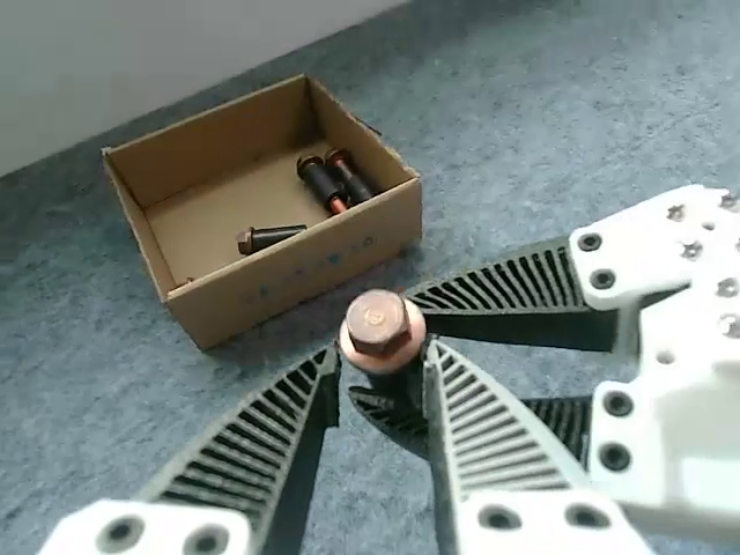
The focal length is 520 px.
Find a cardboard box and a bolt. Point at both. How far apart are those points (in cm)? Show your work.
Cardboard box: at (212, 176), depth ≈ 39.0 cm
Bolt: at (376, 317), depth ≈ 11.9 cm
Difference in the image plane ≈ 14.6 cm
Depth difference = 39.0 - 11.9 = 27.1 cm
Straight-line distance = √(difference in the image plane² + depth difference²) = √(14.6² + 27.1²) = 30.8 cm
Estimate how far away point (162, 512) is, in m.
0.074
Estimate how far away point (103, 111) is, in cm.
44.5
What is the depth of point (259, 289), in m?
0.283
